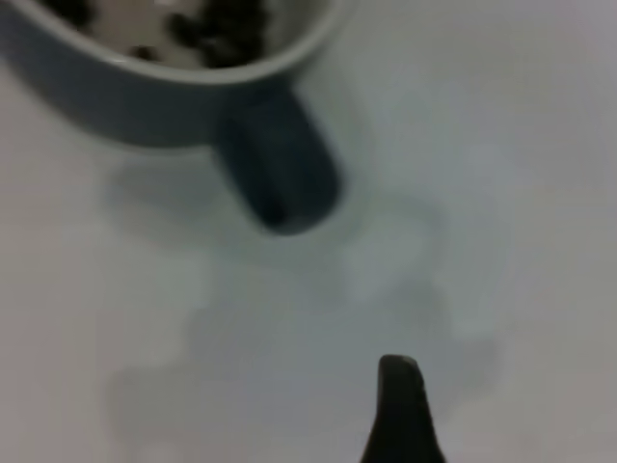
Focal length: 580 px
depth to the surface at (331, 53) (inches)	8.9
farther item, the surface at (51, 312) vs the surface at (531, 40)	surface at (531, 40)
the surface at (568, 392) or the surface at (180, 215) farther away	surface at (568, 392)
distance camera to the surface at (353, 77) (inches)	9.0
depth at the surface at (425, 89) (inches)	9.5
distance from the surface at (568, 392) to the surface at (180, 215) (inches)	7.7
